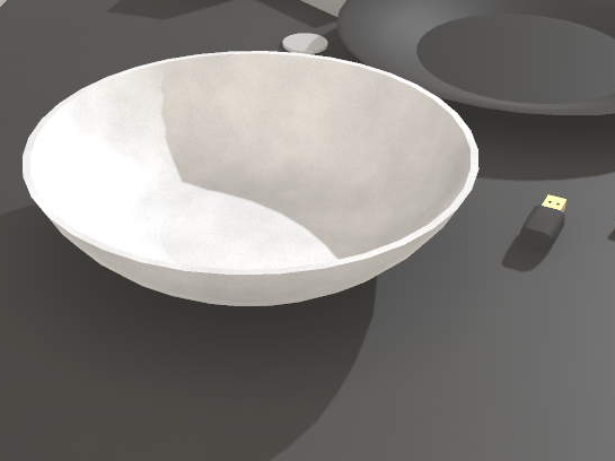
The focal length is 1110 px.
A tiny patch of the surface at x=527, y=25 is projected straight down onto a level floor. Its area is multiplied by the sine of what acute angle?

90 deg

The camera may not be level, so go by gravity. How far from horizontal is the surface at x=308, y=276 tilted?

64 deg

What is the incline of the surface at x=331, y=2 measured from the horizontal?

90 deg

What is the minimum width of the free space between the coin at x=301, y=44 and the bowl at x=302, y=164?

10.7 cm

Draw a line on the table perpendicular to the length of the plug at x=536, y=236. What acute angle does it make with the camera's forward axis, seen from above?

63 deg

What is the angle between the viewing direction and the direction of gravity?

57 deg

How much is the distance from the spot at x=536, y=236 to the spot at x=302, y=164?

11.0 cm

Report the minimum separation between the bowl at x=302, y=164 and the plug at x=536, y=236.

3.6 cm

